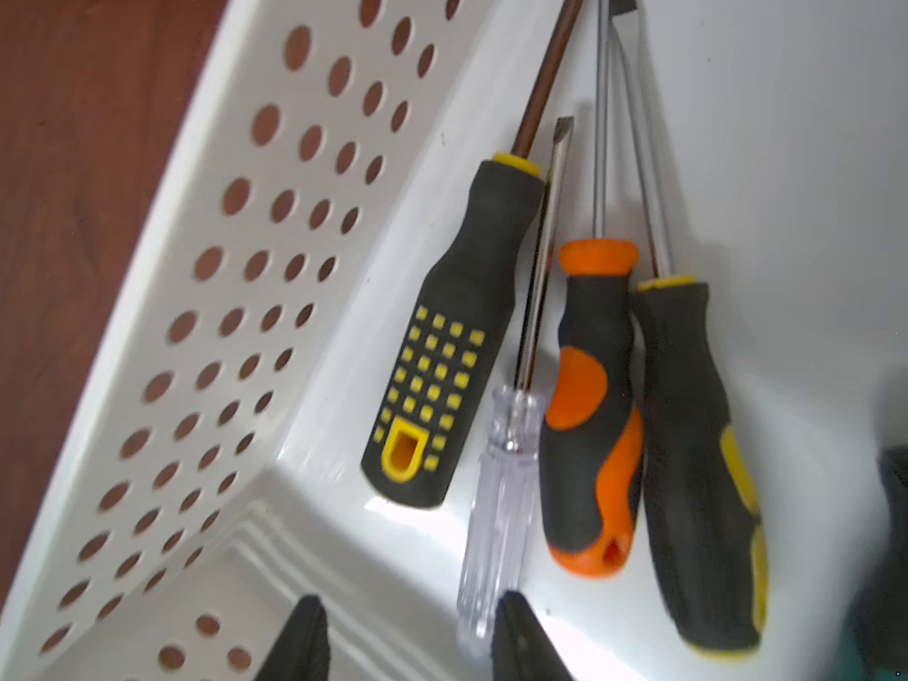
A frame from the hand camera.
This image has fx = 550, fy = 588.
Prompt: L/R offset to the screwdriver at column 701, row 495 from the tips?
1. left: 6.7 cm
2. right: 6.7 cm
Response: 2

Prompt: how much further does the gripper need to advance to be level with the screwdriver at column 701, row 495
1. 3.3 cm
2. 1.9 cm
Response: 1

